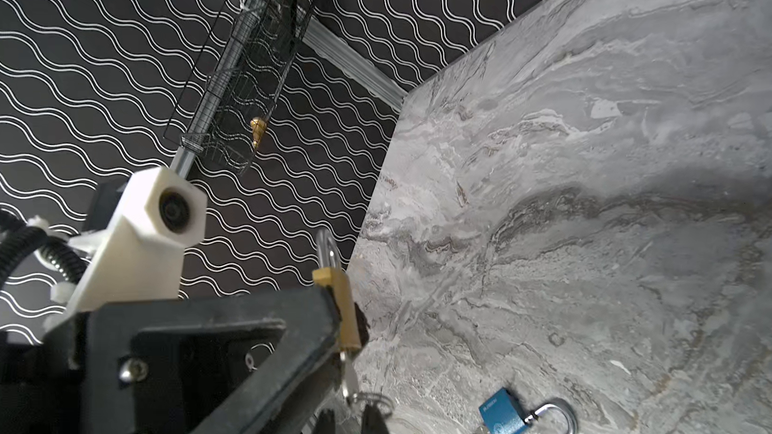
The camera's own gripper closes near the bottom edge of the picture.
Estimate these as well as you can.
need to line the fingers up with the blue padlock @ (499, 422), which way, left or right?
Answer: Right.
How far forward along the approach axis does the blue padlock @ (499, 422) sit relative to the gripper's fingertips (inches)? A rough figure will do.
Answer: 5 in.
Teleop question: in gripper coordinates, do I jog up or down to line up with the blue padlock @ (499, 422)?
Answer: Down.
